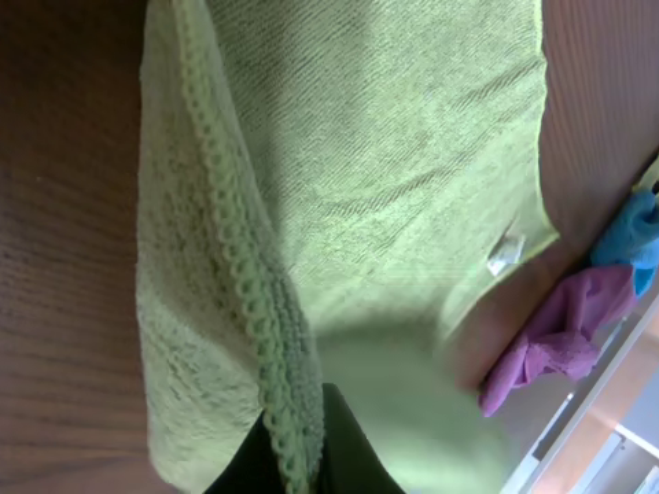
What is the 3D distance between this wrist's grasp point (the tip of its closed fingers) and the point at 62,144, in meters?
0.090

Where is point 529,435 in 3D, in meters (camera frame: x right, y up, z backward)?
(0.363, -0.345, -0.830)

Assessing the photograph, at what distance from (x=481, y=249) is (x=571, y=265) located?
0.770 ft

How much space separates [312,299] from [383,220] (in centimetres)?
5.1

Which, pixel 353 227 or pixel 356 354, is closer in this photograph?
pixel 353 227

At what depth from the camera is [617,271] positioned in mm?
485

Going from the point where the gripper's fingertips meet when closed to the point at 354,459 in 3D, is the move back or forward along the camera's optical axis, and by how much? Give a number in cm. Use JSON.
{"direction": "back", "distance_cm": 3.3}

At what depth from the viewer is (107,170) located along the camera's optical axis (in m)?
0.124

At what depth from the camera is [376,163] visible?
0.648 feet

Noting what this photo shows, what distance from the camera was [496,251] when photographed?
1.101 feet

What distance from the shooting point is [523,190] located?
314 millimetres

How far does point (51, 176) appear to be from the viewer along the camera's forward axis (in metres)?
0.115

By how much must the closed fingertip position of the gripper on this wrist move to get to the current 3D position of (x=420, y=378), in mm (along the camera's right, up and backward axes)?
(79, -70, -264)

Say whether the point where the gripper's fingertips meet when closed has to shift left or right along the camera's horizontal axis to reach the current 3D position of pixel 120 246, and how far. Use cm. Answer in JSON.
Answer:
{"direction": "left", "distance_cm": 6.0}

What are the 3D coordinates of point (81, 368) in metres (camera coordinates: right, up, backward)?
(-0.086, -0.042, -0.148)

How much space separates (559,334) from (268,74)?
41.9 centimetres

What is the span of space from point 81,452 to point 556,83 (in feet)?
1.041

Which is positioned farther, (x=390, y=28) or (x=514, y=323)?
(x=514, y=323)

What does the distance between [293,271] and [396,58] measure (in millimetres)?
96

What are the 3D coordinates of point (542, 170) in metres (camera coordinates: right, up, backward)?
(0.152, 0.054, -0.326)

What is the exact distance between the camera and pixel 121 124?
121 millimetres

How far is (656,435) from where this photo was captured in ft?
9.250

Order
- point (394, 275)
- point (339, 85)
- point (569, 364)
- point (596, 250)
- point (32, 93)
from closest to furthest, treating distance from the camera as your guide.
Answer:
point (32, 93)
point (339, 85)
point (394, 275)
point (569, 364)
point (596, 250)

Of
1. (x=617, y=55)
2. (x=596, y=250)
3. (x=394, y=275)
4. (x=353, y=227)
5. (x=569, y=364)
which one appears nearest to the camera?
(x=353, y=227)

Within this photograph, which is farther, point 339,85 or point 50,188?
point 339,85

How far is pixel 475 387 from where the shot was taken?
46.6cm

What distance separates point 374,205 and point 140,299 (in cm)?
11.5
